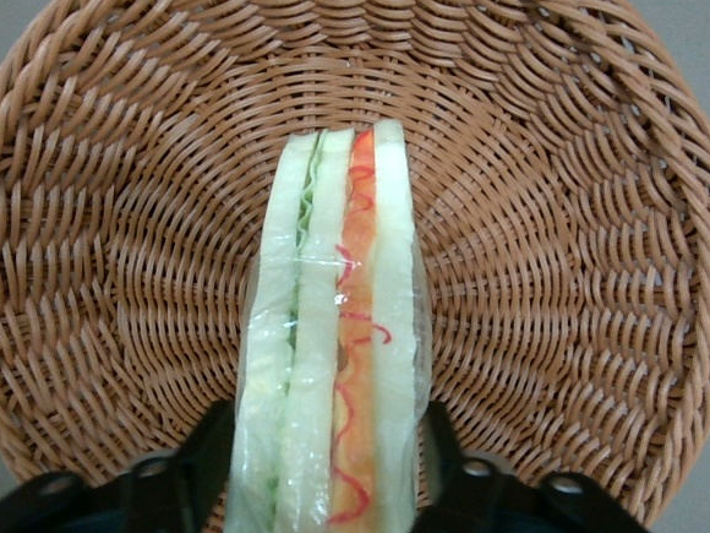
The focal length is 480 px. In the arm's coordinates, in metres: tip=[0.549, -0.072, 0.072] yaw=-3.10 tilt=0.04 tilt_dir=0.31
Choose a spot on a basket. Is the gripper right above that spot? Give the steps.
Basket: at (579, 232)
Spot straight below the gripper: (331, 420)
Gap right in the image ~ 0.104 m
Gap up in the image ~ 0.058 m
Image right, in the arm's axes = (cos(yaw), sin(yaw)) = (cos(-3.10), sin(-3.10)) = (-0.999, -0.042)
Image up, in the arm's axes = (-sin(yaw), cos(yaw)) = (0.042, -0.999)
Move = gap right * image right + gap up * image up = 0.104 * (-0.999, -0.042) + 0.058 * (0.042, -0.999) = (-0.101, -0.062) m
New position = tip + move = (0.549, -0.072) + (-0.101, -0.062) = (0.448, -0.134) m
Length of the move = sqrt((-0.101)**2 + (-0.062)**2) = 0.119 m
Lined up (within 0.02 m)? 0.119 >= 0.02, so no
